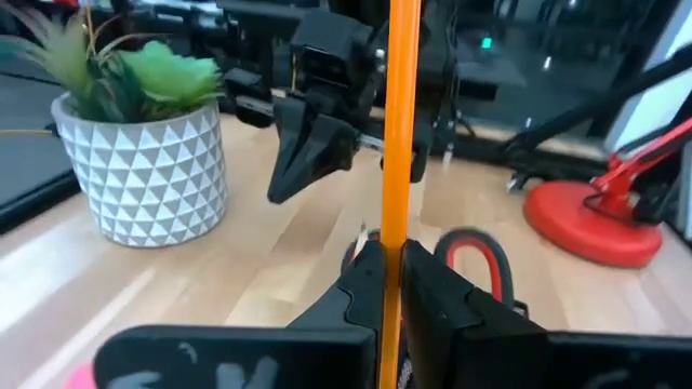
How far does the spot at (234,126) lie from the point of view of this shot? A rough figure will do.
0.58 m
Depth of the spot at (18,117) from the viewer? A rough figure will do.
2.29 m
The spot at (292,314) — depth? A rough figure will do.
0.29 m
